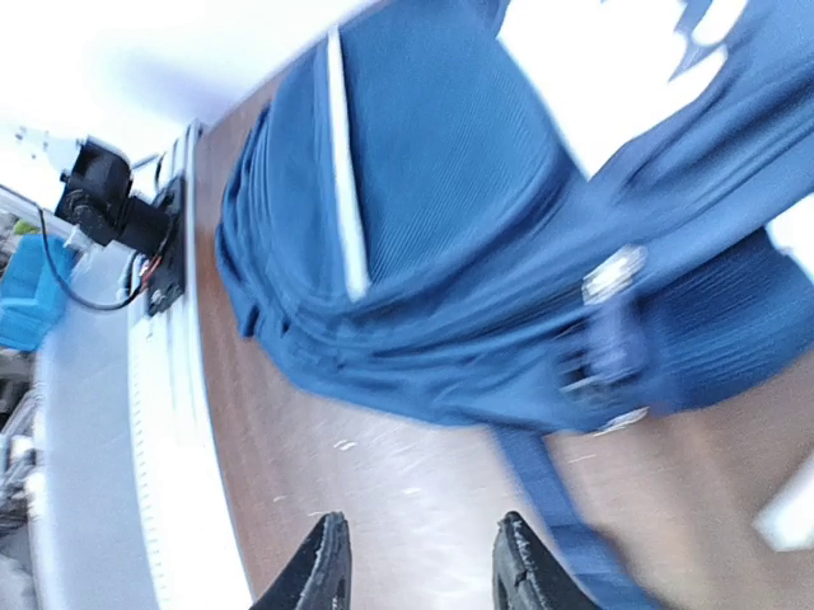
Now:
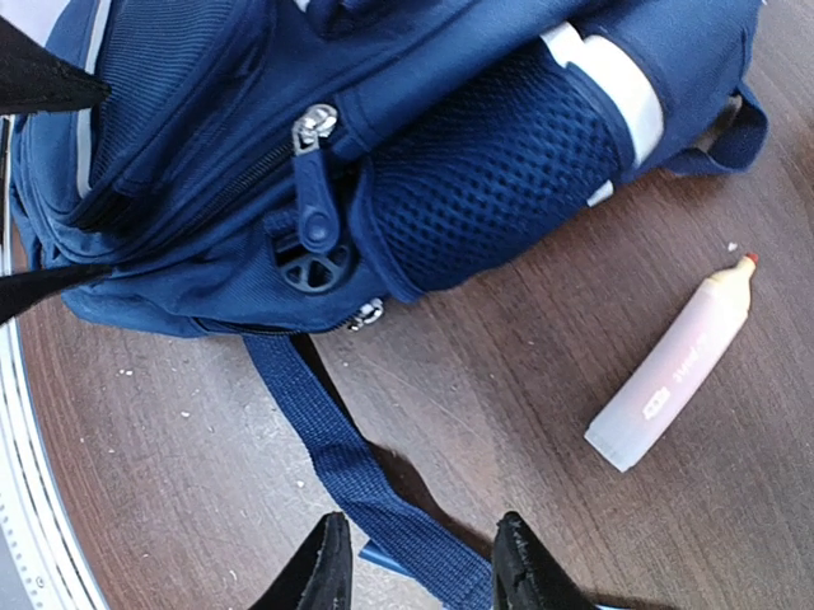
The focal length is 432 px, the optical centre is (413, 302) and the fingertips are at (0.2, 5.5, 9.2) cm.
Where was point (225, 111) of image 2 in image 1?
[515, 245]
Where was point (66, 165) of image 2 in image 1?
[324, 257]
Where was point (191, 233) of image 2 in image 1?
[464, 339]
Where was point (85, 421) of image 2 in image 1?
[284, 482]
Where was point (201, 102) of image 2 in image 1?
[494, 239]
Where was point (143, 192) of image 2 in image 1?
[419, 300]
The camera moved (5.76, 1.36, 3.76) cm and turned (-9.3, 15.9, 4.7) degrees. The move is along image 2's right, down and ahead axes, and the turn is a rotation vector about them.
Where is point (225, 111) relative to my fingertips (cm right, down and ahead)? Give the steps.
Match in image 1: (515, 245)
Lens distortion: too large to triangulate
Estimated depth ≈ 12.5 cm
Right of the camera ≈ -6.3 cm
Down from the camera ≈ -6.4 cm
Offset = (right, down, depth) − fingertips = (-6.3, -6.4, 12.5) − (0.2, 5.5, 9.2) = (-6.5, -11.9, 3.3) cm
Would closing now pinch that exact spot? no
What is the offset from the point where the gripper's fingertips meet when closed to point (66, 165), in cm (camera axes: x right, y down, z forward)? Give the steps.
Match in image 1: (324, 257)
Lens distortion: too large to triangulate
Estimated depth ≈ 14.2 cm
Right of the camera ≈ -15.4 cm
Down from the camera ≈ -6.1 cm
Offset = (right, down, depth) − fingertips = (-15.4, -6.1, 14.2) − (0.2, 5.5, 9.2) = (-15.6, -11.6, 5.0) cm
Would closing now pinch that exact spot? no
